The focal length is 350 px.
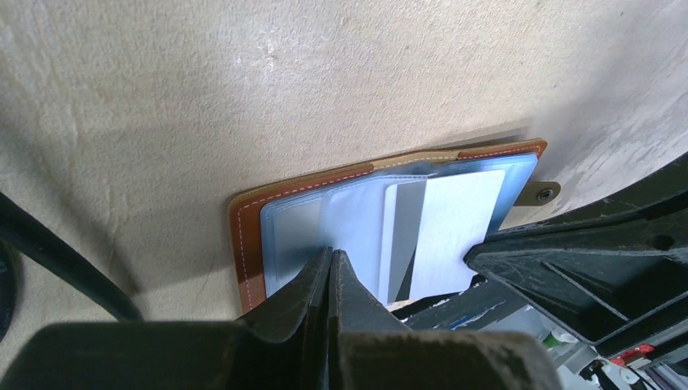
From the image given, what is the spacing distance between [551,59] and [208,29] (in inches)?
5.91

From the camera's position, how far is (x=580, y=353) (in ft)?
3.956

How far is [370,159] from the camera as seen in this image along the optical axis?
139 millimetres

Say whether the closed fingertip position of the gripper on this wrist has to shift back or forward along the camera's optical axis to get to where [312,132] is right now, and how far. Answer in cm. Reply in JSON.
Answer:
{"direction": "back", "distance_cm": 3.2}

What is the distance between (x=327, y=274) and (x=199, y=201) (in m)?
0.047

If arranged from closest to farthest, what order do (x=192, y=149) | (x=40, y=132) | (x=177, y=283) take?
(x=40, y=132) < (x=192, y=149) < (x=177, y=283)

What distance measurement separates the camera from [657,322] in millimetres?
160

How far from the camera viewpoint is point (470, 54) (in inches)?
5.15

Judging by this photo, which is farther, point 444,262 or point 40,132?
point 444,262

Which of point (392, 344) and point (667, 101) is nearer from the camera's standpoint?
point (392, 344)

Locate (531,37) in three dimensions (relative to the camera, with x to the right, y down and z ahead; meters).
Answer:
(0.075, -0.066, 0.142)

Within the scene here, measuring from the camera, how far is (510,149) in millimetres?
172

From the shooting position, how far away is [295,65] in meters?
0.098

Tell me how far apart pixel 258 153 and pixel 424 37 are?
2.63 inches

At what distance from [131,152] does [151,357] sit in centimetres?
7.6

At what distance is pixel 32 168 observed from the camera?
0.265 feet

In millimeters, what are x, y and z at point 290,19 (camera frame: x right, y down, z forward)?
(-15, -46, 90)

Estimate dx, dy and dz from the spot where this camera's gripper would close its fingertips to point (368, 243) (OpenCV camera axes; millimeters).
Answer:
(17, -3, 14)

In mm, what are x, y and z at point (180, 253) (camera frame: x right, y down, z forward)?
(-58, 19, 119)

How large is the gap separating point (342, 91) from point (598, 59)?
15.4 centimetres

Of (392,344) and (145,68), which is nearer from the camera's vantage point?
(392,344)

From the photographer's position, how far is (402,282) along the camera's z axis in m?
0.188

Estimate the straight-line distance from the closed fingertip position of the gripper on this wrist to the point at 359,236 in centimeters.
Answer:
1.7

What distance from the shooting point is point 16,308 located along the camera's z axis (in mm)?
101

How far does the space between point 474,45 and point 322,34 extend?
64 millimetres

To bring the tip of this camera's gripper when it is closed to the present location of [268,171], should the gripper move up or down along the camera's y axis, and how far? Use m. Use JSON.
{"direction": "up", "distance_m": 0.033}

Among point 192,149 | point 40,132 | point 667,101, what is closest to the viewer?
point 40,132
